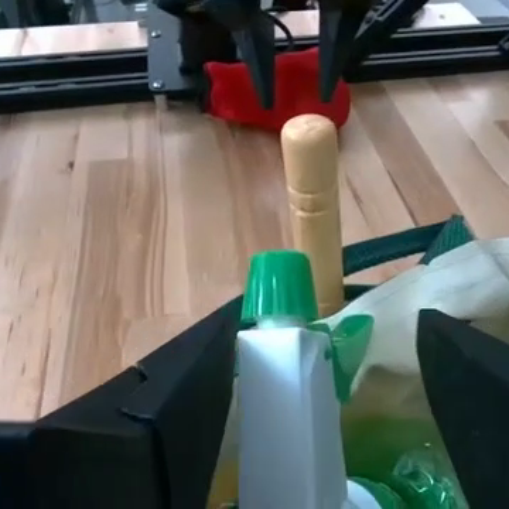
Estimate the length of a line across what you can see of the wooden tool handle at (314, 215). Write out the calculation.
Physical span ~ 1.6 cm
Edges: (291, 217), (340, 213)
Span in pixels = sqrt((340 - 291)**2 + (217 - 213)**2) = 49 px
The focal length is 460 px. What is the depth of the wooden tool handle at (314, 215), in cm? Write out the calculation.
Distance = focal length * physical span / span in pixels = 460 * 1.6 / 49 = 15.0 cm
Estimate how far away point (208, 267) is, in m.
0.330
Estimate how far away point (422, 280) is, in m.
0.165
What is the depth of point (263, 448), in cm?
8.9
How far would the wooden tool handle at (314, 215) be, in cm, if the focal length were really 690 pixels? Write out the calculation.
Distance = focal length * physical span / span in pixels = 690 * 1.6 / 49 = 22.5 cm
